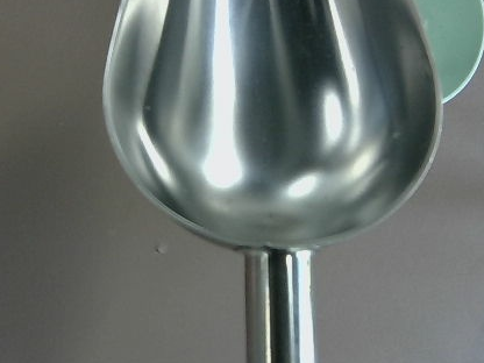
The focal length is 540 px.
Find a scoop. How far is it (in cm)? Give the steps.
Pixel: (272, 98)
Endpoints: (121, 161), (429, 161)
Size in the image = 429 - 121 = 308 px
Physical size ≈ 8.4 cm
Depth = focal length * physical size / size in the image = 540 * 8.4 / 308 = 14.7 cm
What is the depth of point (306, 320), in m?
0.139
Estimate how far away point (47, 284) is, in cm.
34.4
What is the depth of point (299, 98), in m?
0.153
